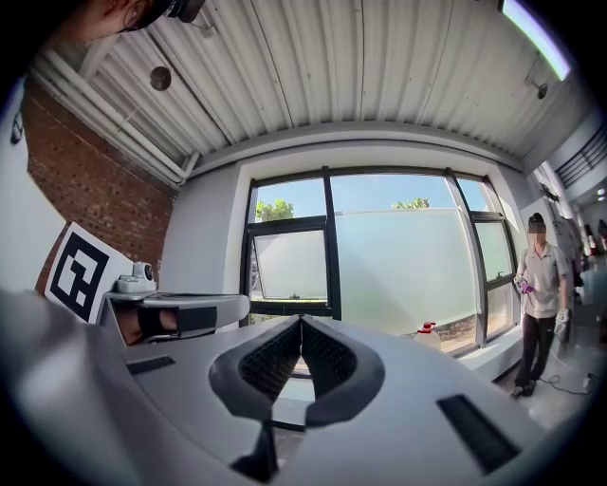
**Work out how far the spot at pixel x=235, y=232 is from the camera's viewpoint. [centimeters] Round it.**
136 centimeters

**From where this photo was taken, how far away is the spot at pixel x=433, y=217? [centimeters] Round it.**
125 centimeters

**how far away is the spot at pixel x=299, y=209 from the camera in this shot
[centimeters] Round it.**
161 centimeters

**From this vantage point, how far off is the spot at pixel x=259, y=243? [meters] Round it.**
1.62 meters

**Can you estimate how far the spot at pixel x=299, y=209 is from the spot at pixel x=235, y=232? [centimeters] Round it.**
73 centimeters

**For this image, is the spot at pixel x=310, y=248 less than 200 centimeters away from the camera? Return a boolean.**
True

